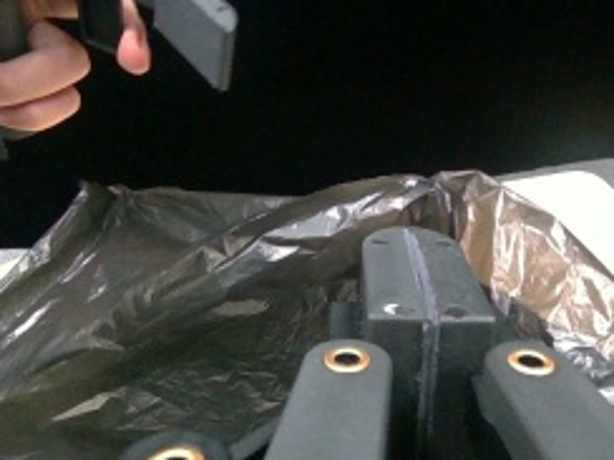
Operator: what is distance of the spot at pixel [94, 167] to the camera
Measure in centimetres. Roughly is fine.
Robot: approx. 112 cm
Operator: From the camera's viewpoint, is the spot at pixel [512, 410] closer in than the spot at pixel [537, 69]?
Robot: yes
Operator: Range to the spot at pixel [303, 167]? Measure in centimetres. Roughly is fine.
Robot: approx. 119 cm
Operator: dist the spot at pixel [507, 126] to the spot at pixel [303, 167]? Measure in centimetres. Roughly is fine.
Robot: approx. 47 cm
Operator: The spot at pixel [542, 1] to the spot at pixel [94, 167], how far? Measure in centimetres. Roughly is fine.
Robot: approx. 95 cm
